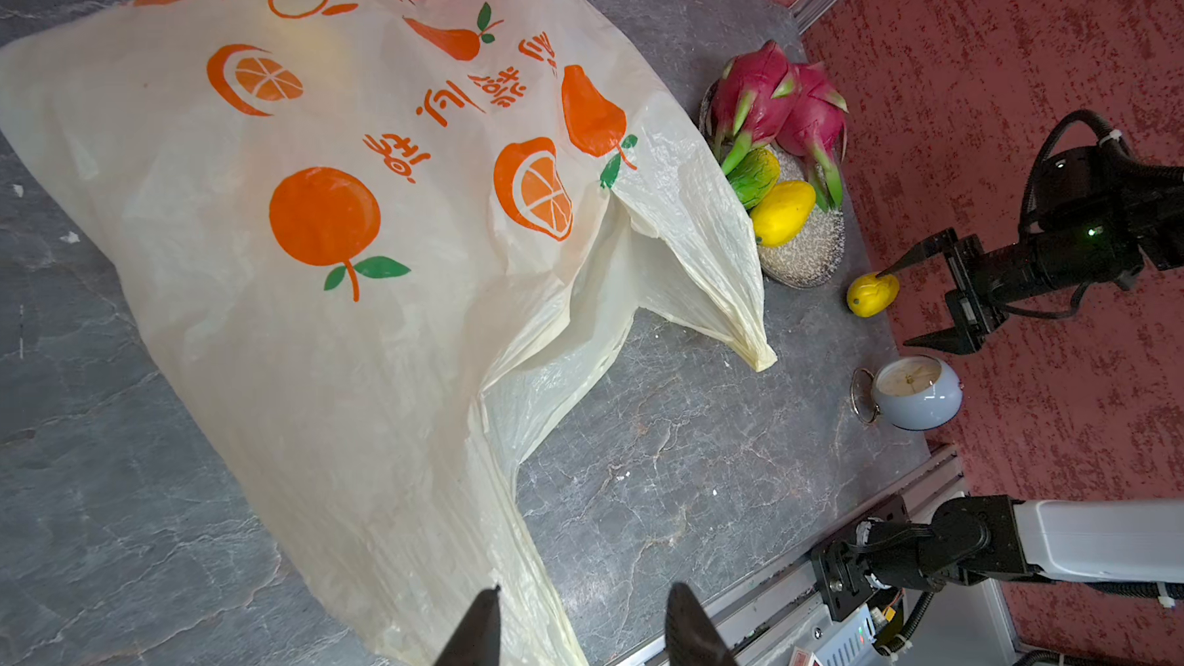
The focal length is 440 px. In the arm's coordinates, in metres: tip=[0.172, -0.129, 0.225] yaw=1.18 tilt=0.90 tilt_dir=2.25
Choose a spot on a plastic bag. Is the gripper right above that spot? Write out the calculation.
Plastic bag: pixel (389, 181)
Where the gripper would land: (404, 536)
Offset right in the image ≈ -0.042 m
Offset up in the image ≈ 0.144 m
Image right, in the arm's axes = (cos(yaw), sin(yaw)) = (cos(1.18), sin(1.18)) = (0.381, 0.925)
Image up, in the arm's axes = (-sin(yaw), cos(yaw)) = (-0.925, 0.381)
Move = offset right · image right + offset up · image up = -0.042 · (0.381, 0.925) + 0.144 · (-0.925, 0.381) = (-0.149, 0.016) m
Target = tip + move = (0.172, -0.129) + (-0.149, 0.016) = (0.023, -0.113) m
Length of the move = √((-0.149)² + 0.016²) = 0.150 m
Lined up (within 0.02 m)? 0.150 ≥ 0.02, so no
